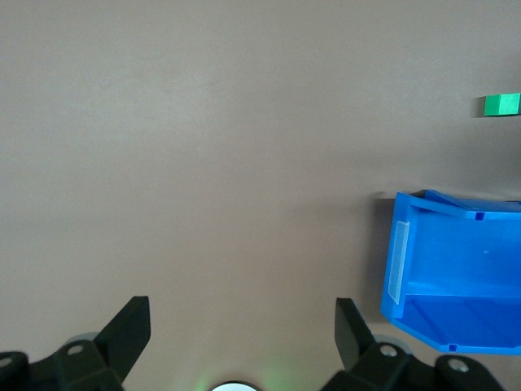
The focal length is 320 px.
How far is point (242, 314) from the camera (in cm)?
65.6
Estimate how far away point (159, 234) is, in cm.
62.3
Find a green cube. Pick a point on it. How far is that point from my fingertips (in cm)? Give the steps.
Where the fingertips would meet: pixel (243, 318), depth ≈ 16.4 cm
Green cube: pixel (501, 104), depth ≈ 52.2 cm
Ahead = object depth − fingertip depth = 52.2 − 16.4 = 35.8 cm
Right of the fingertips ≈ 40.8 cm
Down from the fingertips ≈ -21.9 cm
Total distance = √(ahead² + right² + down²) = √(35.8² + 40.8² + (-21.9)²) = 58.5 cm
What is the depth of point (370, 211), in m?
0.602
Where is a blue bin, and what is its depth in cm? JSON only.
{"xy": [456, 261], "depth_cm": 62.0}
